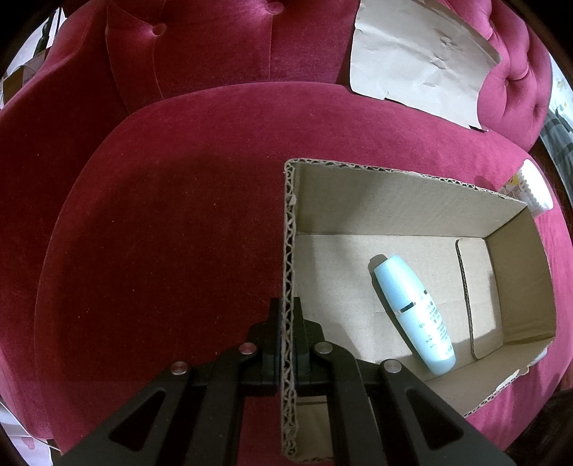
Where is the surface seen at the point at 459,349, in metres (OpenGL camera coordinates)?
(0.136, -0.078, -0.114)

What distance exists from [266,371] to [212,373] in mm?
19

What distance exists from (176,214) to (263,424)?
0.161 metres

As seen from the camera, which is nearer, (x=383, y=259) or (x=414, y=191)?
(x=414, y=191)

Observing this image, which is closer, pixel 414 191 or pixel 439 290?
pixel 414 191

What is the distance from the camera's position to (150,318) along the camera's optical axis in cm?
12.4

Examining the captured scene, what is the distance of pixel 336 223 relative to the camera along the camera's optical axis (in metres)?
0.135

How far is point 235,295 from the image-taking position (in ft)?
0.434

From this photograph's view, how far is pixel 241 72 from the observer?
10.19 inches

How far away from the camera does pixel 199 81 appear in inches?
10.28

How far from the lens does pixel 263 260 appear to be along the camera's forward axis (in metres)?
0.142

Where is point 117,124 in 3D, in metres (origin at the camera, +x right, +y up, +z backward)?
(-0.283, 0.211, -0.250)

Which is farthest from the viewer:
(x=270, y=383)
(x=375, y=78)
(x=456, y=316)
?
(x=375, y=78)

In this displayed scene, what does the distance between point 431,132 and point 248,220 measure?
0.274 m

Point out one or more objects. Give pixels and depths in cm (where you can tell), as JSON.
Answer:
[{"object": "open cardboard box", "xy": [405, 201], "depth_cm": 11.0}, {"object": "pale blue bottle", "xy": [415, 312], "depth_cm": 10.9}, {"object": "white ribbed container", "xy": [535, 194]}]

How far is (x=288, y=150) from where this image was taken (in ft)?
0.614

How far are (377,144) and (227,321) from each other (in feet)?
0.700

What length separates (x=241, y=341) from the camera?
120 millimetres
